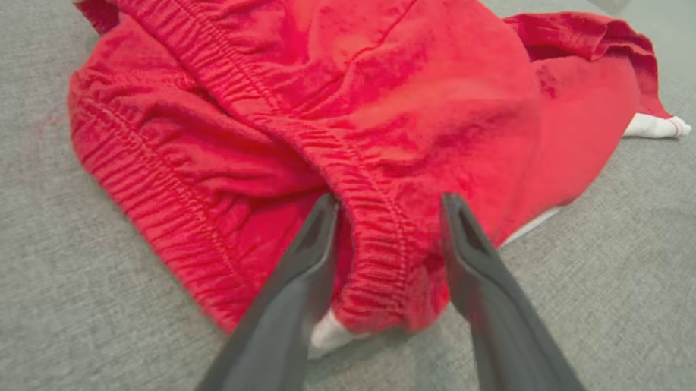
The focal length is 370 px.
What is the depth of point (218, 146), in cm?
11.7
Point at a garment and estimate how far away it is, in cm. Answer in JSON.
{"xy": [300, 72], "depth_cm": 13.4}
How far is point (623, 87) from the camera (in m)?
0.224
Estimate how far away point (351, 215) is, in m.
0.101
